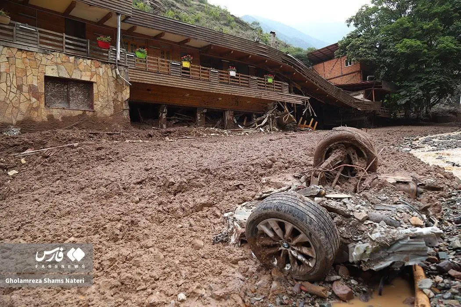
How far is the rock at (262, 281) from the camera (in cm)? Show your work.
Edge pixels: (269, 274), (258, 287)
True size: about 23.7 cm
Apparent size = sqrt((269 - 258)^2 + (287 - 274)^2) = 17 px
Focal length: about 260 px
Depth = focal length * true size / apparent size = 260 * 23.7 / 17 = 362.5 cm
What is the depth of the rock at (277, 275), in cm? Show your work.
Edge pixels: (271, 275), (284, 275)
True size: about 17.9 cm
Apparent size = 284 - 271 = 13 px
Depth = focal length * true size / apparent size = 260 * 17.9 / 13 = 358.0 cm
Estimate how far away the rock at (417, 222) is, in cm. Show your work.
Edge pixels: (409, 219), (423, 223)
True size: about 20.7 cm
Apparent size = sqrt((423 - 409)^2 + (223 - 219)^2) = 15 px
Depth = focal length * true size / apparent size = 260 * 20.7 / 15 = 358.8 cm
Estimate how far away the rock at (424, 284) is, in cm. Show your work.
Edge pixels: (417, 283), (433, 283)
True size: about 17.6 cm
Apparent size = 433 - 417 = 16 px
Depth = focal length * true size / apparent size = 260 * 17.6 / 16 = 286.0 cm
